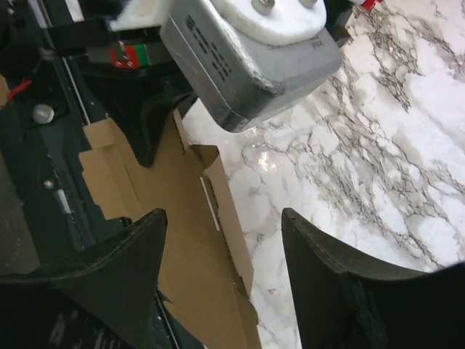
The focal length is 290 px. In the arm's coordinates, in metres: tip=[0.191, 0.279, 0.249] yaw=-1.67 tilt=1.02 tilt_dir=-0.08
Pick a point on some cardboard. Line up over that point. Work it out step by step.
Cardboard: at (205, 276)
Where the gripper would land: (225, 214)
Error right in the picture ≈ -0.020 m
Error up in the picture ≈ -0.047 m
Picture right, in the arm's axes = (cos(yaw), sin(yaw)) = (cos(-1.67), sin(-1.67)) = (-0.099, -0.995)
Picture up, in the arm's axes = (-sin(yaw), cos(yaw)) = (0.995, -0.099)
Move = error right × picture right + error up × picture up = -0.020 × (-0.099, -0.995) + (-0.047) × (0.995, -0.099) = (-0.045, 0.025) m
Target = tip + move = (0.191, 0.279) + (-0.045, 0.025) = (0.146, 0.304) m
Length of the move = √((-0.045)² + 0.025²) = 0.051 m
Lined up before moving (within 0.02 m)? 0.051 ≥ 0.02, so no
